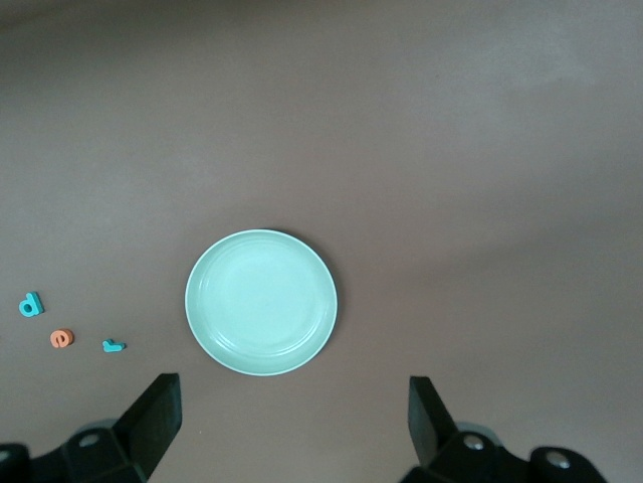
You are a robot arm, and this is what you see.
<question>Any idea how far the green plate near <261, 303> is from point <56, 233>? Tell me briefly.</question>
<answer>roughly 29.1 centimetres</answer>
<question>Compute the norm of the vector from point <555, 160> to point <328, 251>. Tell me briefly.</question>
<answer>The distance is about 31.9 centimetres.</answer>
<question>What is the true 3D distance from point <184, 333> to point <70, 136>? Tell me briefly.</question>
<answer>About 29.9 centimetres apart.</answer>
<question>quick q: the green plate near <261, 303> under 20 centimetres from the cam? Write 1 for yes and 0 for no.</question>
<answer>0</answer>
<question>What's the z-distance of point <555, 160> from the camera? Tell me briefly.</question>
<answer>Roughly 50.2 centimetres.</answer>
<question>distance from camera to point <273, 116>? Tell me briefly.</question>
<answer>Point <273, 116> sits about 49.5 centimetres away.</answer>
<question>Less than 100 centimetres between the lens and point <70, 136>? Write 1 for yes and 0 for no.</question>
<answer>1</answer>
